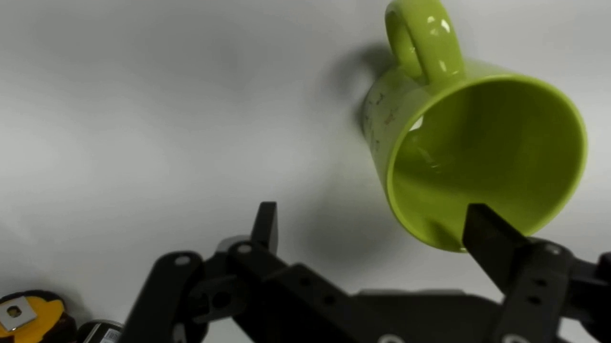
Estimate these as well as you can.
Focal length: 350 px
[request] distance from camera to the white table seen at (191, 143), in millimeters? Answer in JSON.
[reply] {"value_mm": 248}
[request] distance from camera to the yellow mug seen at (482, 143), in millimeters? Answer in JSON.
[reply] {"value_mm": 209}
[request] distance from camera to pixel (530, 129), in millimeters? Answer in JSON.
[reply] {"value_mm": 168}
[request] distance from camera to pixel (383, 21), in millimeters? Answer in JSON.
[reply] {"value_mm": 210}
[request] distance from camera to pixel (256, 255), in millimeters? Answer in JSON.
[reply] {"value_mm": 112}
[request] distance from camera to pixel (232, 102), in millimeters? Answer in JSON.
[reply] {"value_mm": 234}
